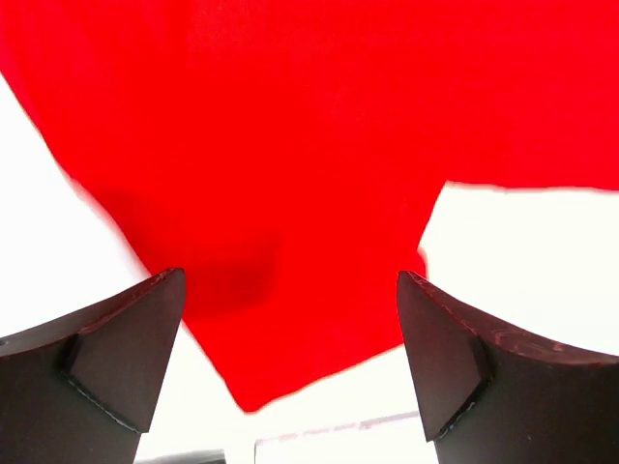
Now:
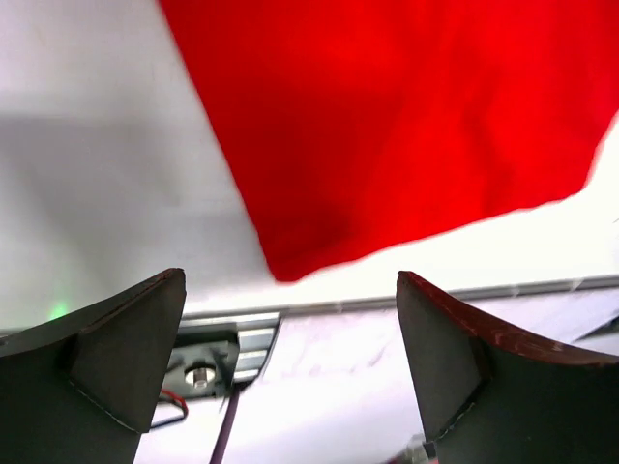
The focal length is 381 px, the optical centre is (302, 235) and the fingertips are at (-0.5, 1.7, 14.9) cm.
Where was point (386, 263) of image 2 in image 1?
[318, 397]
